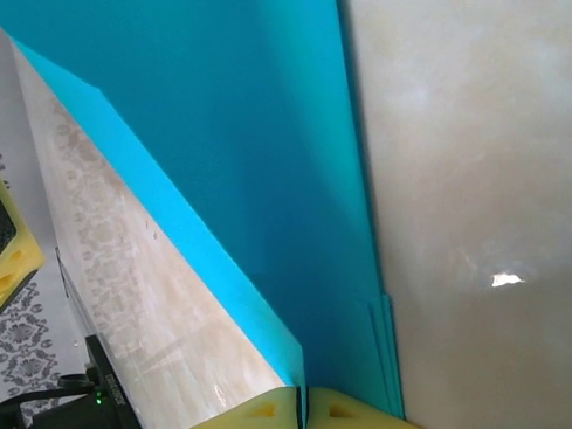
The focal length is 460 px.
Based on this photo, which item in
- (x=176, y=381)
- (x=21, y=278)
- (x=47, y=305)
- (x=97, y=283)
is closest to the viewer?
(x=21, y=278)

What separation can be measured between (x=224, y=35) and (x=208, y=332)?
0.343 feet

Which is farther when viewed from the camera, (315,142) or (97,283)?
(97,283)

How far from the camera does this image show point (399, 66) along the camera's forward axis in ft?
0.200

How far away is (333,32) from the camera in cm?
6.7

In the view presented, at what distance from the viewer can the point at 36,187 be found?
591 mm

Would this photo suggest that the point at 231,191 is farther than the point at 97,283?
No

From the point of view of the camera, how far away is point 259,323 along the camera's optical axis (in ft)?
0.291

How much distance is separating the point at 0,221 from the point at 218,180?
0.056 m

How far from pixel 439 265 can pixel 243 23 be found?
47 millimetres

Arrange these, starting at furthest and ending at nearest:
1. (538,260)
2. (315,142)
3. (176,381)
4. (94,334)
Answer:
(94,334) > (176,381) > (315,142) > (538,260)

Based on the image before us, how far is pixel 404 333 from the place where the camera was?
7.1cm

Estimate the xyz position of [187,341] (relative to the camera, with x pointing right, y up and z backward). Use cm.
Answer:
(-3.8, -5.0, -17.7)

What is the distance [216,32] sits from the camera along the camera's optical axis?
0.245ft

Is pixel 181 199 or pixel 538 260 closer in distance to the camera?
pixel 538 260

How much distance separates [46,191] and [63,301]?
0.586 ft

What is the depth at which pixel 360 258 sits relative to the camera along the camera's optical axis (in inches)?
2.82

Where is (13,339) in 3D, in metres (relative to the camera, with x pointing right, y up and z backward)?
(-0.379, -0.174, -0.640)

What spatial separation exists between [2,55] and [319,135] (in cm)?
59.2

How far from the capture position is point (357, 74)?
68 mm

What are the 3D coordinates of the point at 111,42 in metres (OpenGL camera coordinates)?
(-0.027, 0.027, -0.075)

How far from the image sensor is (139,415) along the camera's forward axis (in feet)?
1.092
